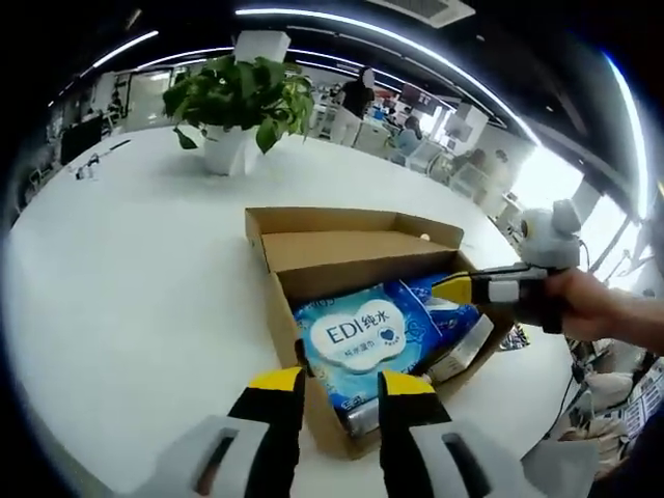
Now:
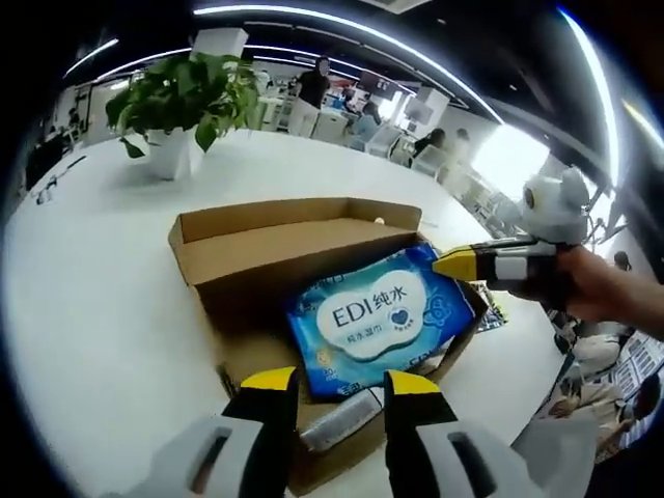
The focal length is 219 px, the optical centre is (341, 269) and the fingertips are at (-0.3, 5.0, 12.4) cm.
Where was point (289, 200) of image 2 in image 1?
[346, 209]
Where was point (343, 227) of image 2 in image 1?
[393, 239]
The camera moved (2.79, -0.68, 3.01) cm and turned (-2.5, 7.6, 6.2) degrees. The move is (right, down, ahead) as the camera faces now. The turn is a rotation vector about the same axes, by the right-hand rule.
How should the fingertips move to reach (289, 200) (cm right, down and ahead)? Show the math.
Same point in image 1: (346, 209)
Lens distortion: too large to triangulate
Estimated depth ≈ 32.2 cm
Right of the camera ≈ -8.0 cm
Down from the camera ≈ -10.7 cm
Offset = (right, down, depth) - fingertips = (-8.0, -10.7, 32.2) - (-0.3, 5.0, 12.4) = (-7.7, -15.7, 19.8) cm
Between the fingers? no
